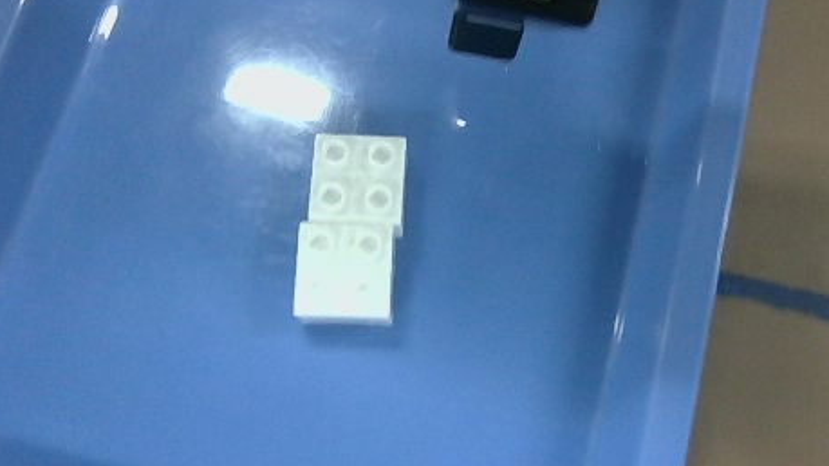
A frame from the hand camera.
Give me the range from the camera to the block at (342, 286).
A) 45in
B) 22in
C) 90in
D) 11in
D) 11in

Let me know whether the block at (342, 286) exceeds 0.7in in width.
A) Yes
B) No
A) Yes

